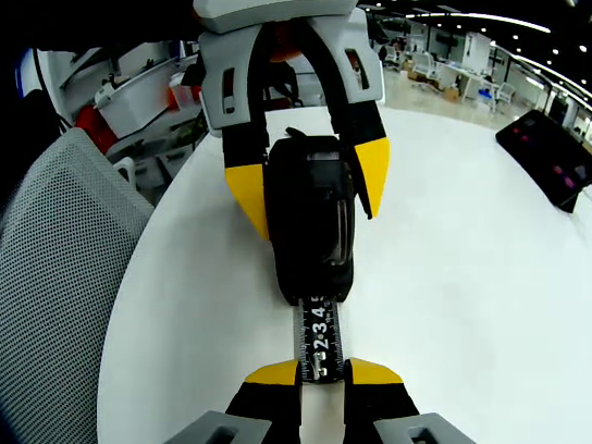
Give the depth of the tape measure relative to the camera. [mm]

120 millimeters, roughly.

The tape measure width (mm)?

About 25 millimeters, judging by the image.

